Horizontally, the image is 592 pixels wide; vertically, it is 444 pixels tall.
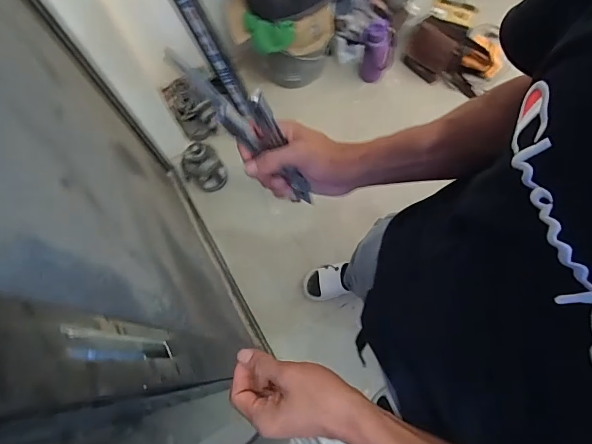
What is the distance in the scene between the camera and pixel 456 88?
1.603 metres

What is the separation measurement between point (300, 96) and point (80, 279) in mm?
1387

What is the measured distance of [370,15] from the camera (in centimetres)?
159.3

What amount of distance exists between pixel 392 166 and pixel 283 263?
1.061m

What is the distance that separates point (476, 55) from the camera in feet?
4.985

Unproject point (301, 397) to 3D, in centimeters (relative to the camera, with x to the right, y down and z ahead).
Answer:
(0.5, 15.1, 34.5)

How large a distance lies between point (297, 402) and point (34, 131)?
1.307 ft

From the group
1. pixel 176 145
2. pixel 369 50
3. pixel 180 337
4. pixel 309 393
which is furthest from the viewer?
pixel 176 145

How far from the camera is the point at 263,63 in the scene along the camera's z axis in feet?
5.139

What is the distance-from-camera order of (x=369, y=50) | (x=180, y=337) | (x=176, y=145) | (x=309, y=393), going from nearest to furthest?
1. (x=309, y=393)
2. (x=180, y=337)
3. (x=369, y=50)
4. (x=176, y=145)

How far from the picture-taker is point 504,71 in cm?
157.7

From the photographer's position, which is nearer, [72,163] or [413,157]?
[413,157]

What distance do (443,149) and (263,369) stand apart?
0.940 ft

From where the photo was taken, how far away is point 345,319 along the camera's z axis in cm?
130.1

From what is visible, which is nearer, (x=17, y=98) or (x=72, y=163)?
(x=17, y=98)

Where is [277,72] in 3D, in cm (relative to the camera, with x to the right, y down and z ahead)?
(-6.8, -58.2, 157.3)

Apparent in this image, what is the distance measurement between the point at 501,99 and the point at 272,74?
4.262ft

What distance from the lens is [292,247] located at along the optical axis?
1485 millimetres

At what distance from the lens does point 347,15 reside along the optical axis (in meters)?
1.541

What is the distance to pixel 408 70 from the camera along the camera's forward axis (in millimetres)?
1651

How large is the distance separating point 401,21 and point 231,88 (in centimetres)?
90.2

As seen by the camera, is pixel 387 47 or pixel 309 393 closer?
pixel 309 393

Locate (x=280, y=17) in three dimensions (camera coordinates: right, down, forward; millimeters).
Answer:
(-47, -648, 1277)
